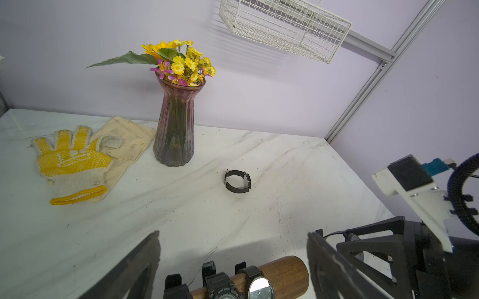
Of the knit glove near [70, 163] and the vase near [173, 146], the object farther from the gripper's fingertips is the knit glove.
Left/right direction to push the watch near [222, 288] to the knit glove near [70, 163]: left.
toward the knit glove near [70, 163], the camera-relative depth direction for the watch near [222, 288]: farther
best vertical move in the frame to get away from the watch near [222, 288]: up
